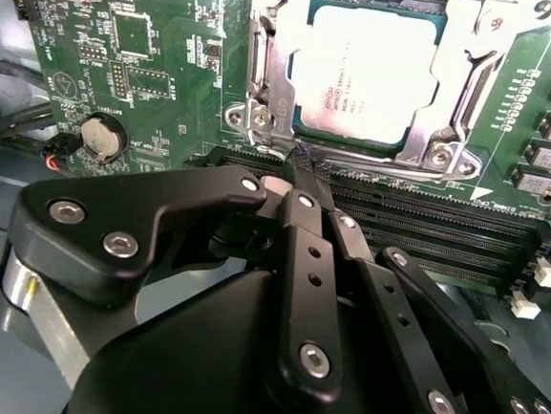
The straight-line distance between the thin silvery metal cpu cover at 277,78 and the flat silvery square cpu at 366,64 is 3.2 cm.
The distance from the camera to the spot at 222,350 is 6.6 cm.
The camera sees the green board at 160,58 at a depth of 15.2 cm.
